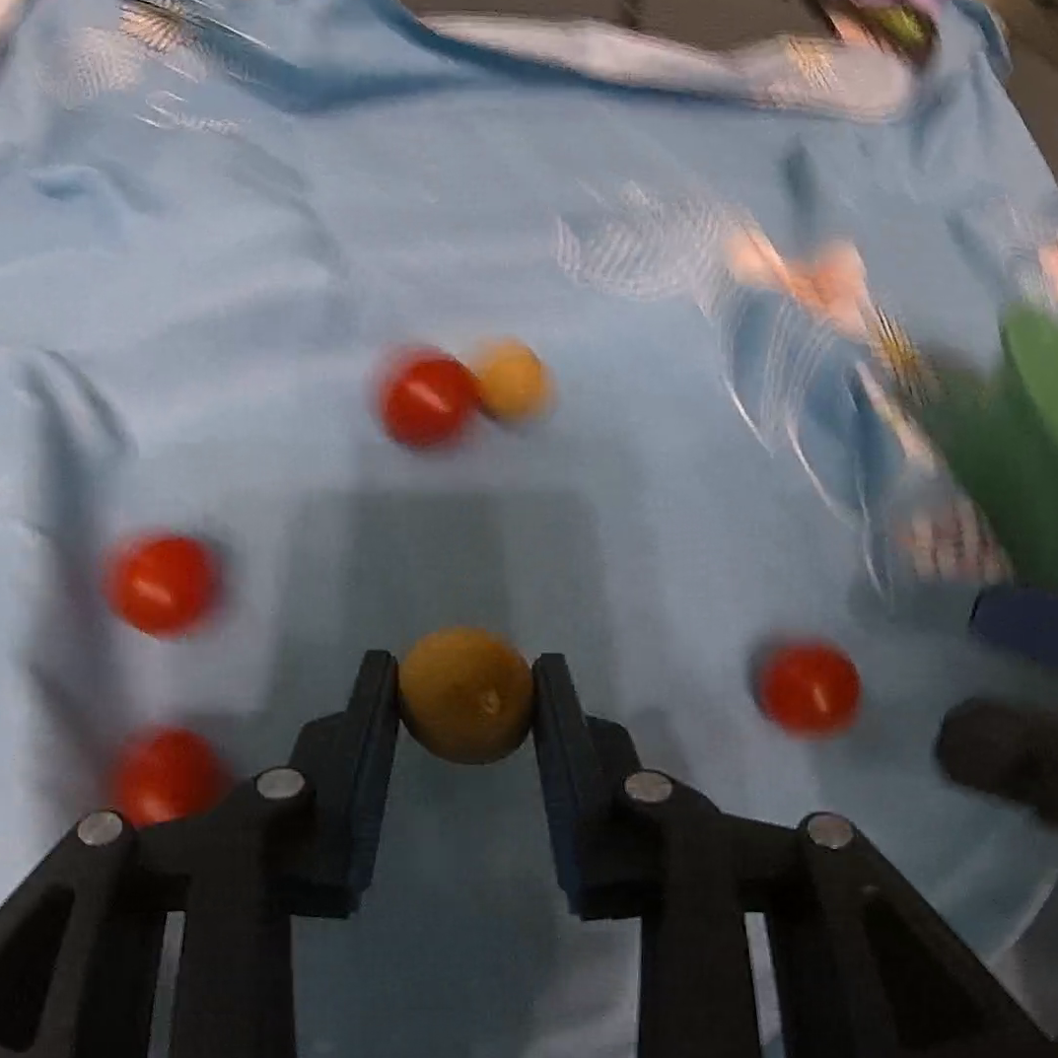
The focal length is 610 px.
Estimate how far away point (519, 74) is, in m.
0.388
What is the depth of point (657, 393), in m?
0.213
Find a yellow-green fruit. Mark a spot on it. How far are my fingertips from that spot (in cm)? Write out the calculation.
Where the fingertips would meet: pixel (471, 676), depth ≈ 13.1 cm
Yellow-green fruit: pixel (467, 691), depth ≈ 10.4 cm
Forward = object depth - fingertip depth = 10.4 - 13.1 = -2.7 cm
Right of the fingertips ≈ -0.1 cm
Down from the fingertips ≈ -0.4 cm
Distance = √(forward² + right² + down²) = √((-2.7)² + (-0.1)² + (-0.4)²) = 2.7 cm
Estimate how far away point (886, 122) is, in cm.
41.1
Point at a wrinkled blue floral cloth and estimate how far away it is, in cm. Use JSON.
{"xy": [138, 242], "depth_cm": 20.6}
